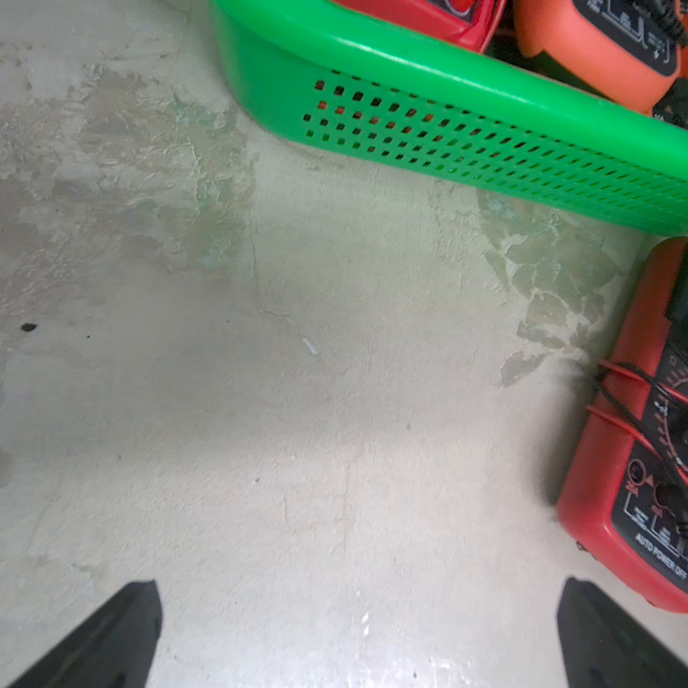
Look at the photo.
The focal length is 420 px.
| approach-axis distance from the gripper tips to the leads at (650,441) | 0.11 metres. |
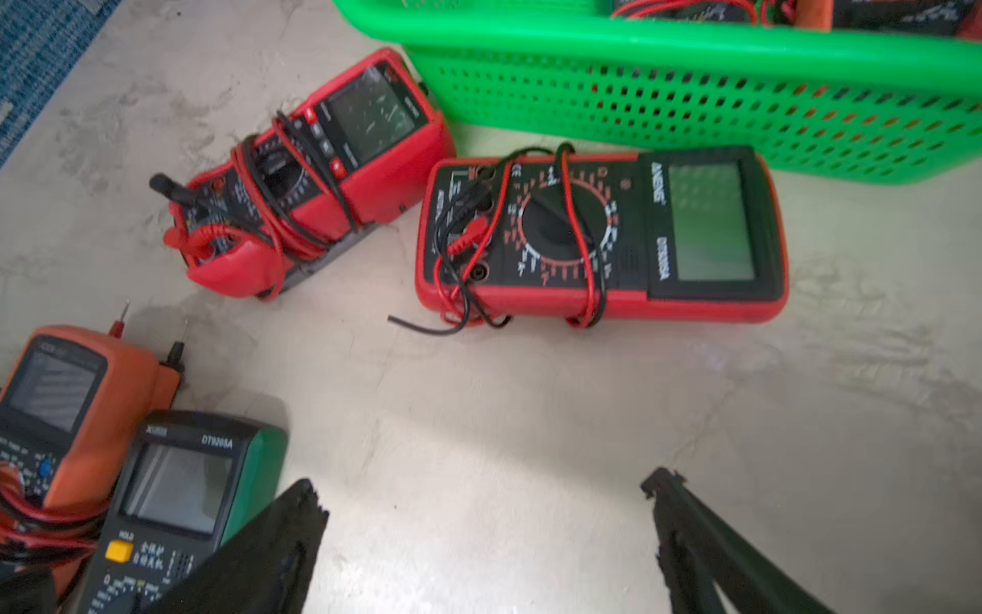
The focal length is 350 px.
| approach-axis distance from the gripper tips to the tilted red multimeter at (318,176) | 0.15 metres. |
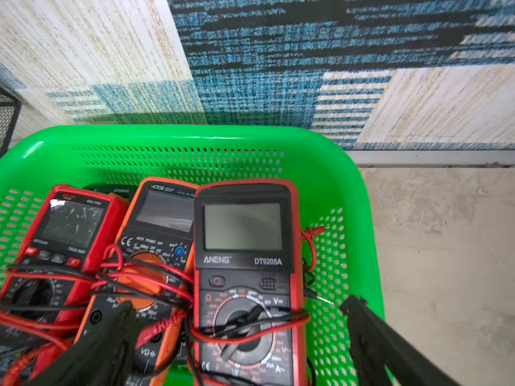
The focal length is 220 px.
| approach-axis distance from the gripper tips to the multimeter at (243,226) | 0.08 metres. |
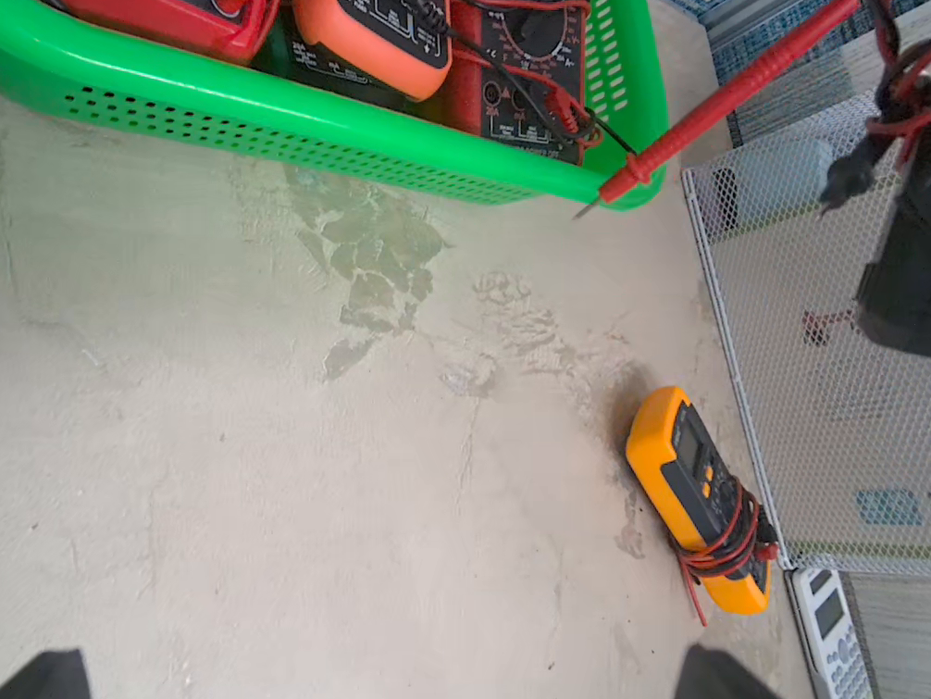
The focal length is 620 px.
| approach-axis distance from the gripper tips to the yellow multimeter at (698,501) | 0.24 metres. |
